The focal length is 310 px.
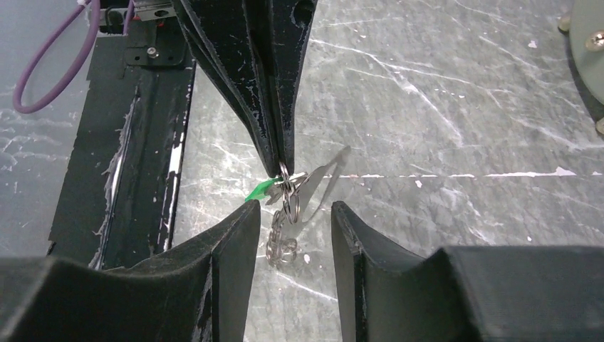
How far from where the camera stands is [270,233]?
0.997 feet

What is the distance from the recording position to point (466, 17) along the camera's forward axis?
1.357 feet

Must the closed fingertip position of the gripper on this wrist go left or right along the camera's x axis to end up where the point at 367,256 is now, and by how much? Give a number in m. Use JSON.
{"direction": "right", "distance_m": 0.021}

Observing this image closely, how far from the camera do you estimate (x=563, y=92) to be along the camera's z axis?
0.374m

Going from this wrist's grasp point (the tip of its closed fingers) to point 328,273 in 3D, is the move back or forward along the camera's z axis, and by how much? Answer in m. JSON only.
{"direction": "forward", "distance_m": 0.147}

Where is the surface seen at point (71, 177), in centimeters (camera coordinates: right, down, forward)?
(-24.7, 0.9, 32.0)

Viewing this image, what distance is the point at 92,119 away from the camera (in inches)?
13.58

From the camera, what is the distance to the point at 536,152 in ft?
1.131

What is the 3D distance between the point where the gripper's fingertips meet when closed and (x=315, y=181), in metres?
0.172

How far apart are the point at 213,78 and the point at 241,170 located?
18.9 centimetres

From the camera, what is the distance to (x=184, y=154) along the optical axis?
1.106ft

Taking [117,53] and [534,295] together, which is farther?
[117,53]

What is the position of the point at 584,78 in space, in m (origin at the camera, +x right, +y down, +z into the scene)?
(0.320, -0.106, 0.353)

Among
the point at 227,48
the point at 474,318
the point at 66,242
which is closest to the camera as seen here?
the point at 474,318

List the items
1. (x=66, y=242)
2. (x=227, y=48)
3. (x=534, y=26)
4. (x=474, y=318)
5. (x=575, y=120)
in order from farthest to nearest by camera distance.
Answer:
(x=534, y=26), (x=575, y=120), (x=66, y=242), (x=227, y=48), (x=474, y=318)

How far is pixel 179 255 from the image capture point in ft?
0.278

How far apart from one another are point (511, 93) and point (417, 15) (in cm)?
15.9

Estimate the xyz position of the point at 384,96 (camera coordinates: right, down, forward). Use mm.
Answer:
(91, -87, 367)

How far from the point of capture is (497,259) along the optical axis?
0.109ft

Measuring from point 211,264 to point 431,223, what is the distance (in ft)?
0.929

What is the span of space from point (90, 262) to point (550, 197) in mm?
471

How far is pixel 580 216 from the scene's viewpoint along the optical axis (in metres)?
0.319

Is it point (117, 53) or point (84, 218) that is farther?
point (117, 53)

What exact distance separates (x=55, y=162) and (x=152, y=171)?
104mm

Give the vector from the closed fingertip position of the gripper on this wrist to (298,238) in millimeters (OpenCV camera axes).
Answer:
(-4, 50, 158)

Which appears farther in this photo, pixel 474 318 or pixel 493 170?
pixel 493 170

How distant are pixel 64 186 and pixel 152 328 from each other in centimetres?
34.9
